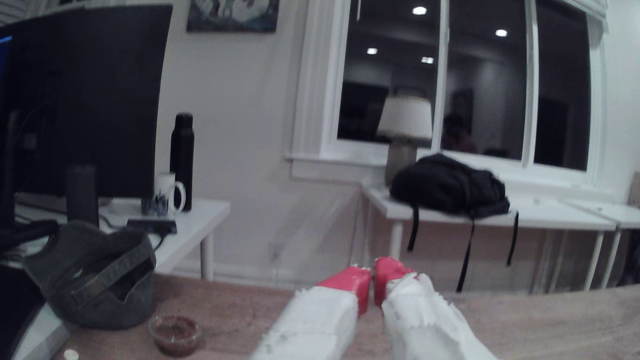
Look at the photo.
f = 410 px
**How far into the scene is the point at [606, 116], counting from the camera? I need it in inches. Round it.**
76 in

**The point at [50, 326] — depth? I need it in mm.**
344 mm

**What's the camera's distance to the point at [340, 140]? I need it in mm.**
1993 mm

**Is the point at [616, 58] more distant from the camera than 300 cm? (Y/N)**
N

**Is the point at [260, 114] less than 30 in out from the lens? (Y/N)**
N

